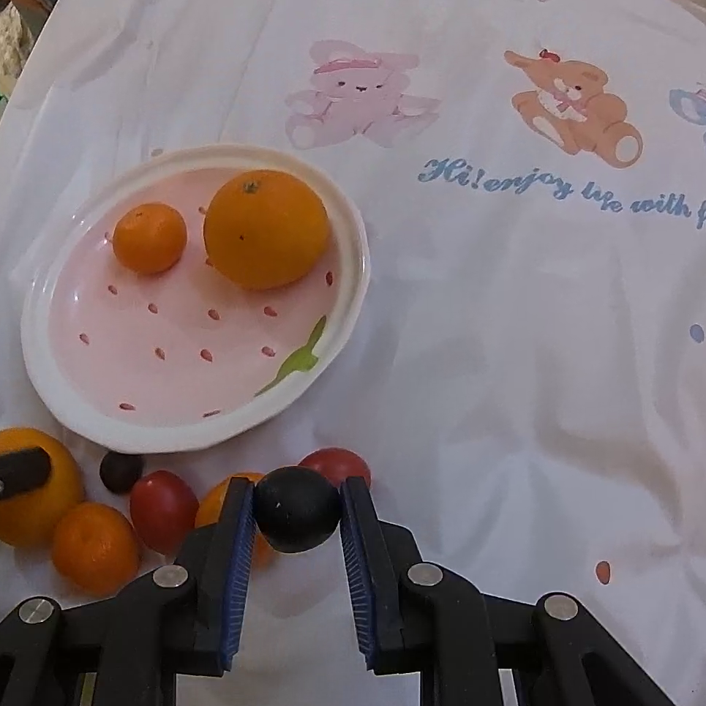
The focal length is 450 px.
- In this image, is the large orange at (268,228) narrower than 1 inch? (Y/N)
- N
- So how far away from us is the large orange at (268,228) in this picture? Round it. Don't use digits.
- eight inches
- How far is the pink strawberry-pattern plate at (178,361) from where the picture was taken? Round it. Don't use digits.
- nine inches
